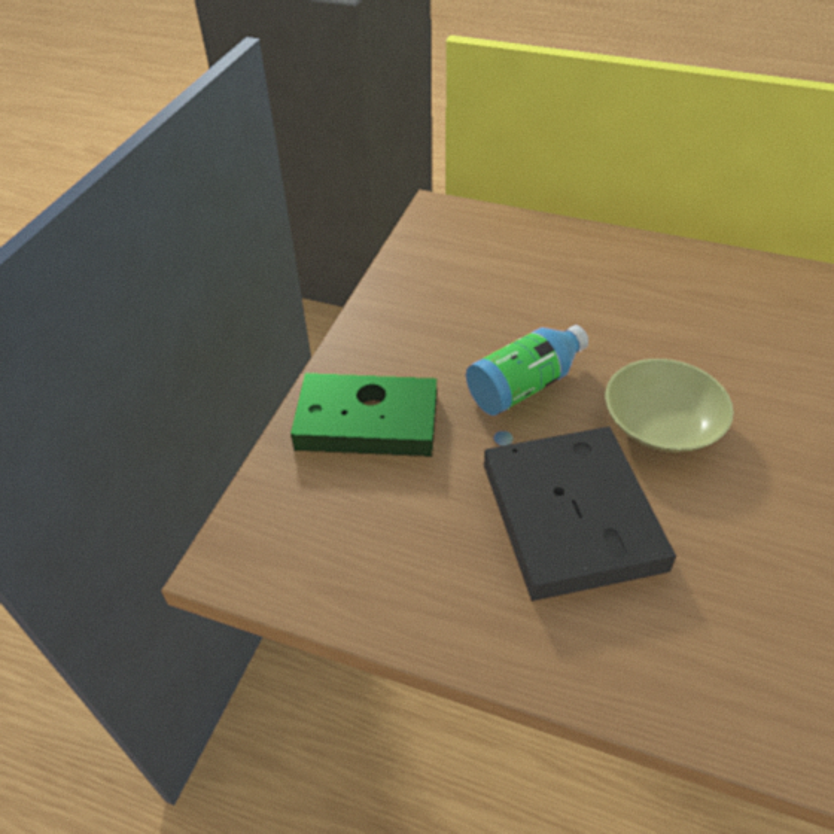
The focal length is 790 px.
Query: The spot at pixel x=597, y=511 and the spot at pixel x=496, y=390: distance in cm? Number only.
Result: 17.3
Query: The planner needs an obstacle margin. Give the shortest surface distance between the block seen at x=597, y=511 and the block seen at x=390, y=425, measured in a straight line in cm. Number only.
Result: 5.6
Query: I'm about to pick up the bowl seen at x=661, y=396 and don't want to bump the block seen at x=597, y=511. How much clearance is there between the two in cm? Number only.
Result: 0.8
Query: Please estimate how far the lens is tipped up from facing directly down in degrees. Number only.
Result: 42
